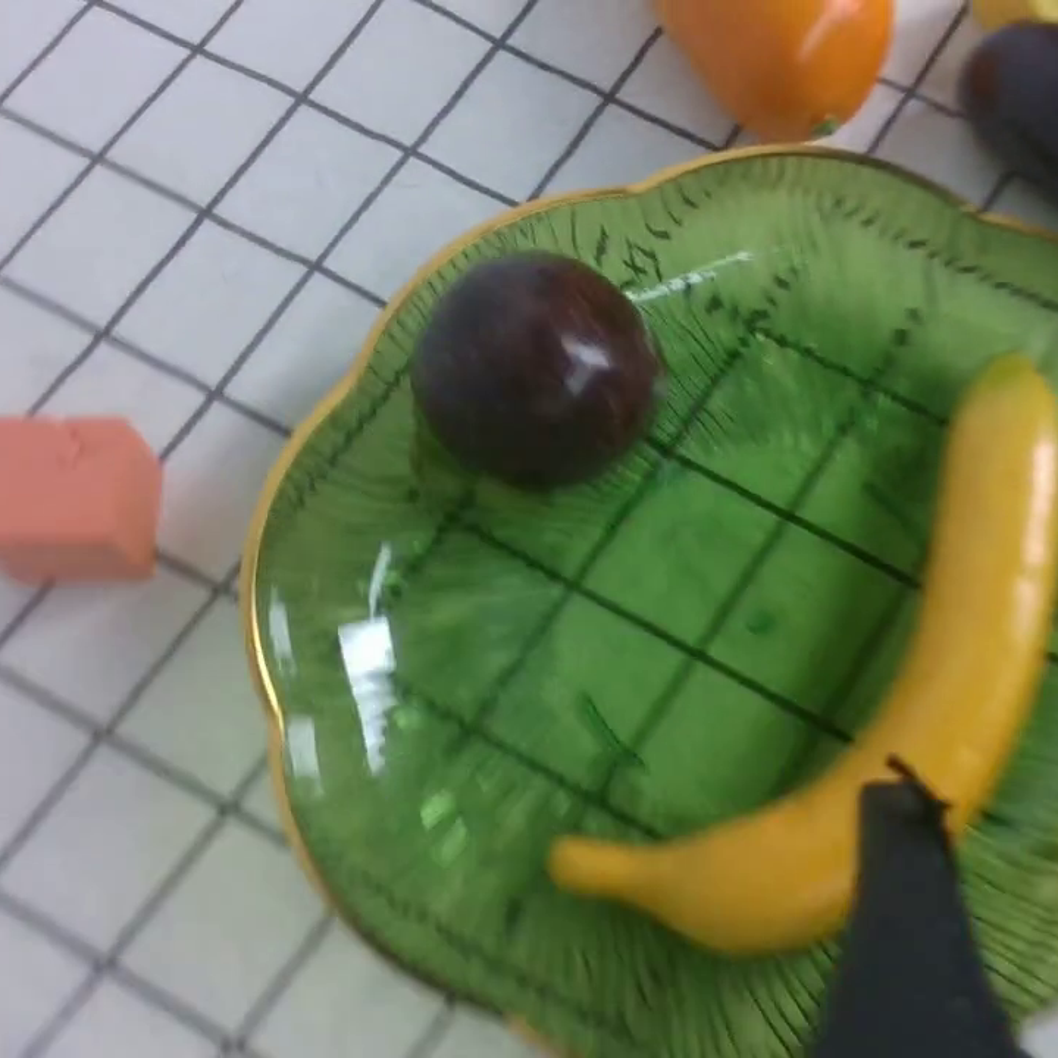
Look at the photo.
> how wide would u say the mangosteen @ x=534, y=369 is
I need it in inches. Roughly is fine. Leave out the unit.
2
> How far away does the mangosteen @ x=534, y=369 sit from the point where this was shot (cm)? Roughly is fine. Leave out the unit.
30
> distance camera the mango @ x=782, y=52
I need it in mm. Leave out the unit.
349
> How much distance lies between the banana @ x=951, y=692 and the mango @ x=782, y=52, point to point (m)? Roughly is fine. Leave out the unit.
0.17
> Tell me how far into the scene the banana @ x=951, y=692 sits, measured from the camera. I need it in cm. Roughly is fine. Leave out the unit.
30
